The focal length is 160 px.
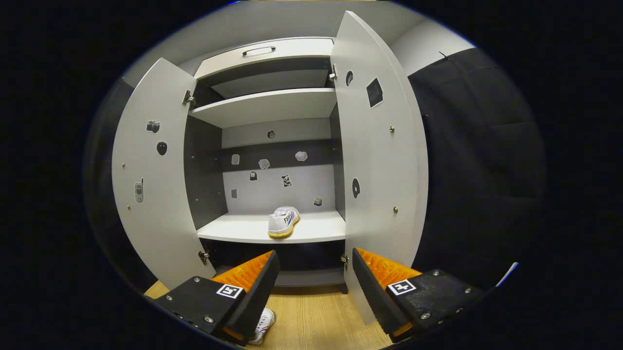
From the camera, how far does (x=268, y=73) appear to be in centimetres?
44.8

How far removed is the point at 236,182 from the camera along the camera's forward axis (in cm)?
64.8

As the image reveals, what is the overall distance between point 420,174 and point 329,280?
455 mm

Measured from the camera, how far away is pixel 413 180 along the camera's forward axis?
123 mm

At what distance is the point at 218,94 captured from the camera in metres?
0.521

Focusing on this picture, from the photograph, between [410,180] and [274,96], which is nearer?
[410,180]

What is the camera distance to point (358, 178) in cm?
27.4

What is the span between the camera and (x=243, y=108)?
449 mm

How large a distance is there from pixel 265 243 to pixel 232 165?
44.2 cm

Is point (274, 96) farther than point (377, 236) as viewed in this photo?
Yes

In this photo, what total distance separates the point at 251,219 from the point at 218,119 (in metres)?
0.478

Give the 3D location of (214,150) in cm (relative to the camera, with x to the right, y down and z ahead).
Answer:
(-42.3, -13.9, 56.1)

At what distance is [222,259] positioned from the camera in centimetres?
49.9

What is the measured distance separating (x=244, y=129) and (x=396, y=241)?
729 mm

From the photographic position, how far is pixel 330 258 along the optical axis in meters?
0.514

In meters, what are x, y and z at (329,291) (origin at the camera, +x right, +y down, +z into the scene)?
(0.063, 0.471, 0.420)

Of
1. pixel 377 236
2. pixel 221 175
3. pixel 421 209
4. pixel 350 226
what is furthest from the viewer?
pixel 221 175

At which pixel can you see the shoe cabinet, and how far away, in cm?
[272,104], 46.2 cm
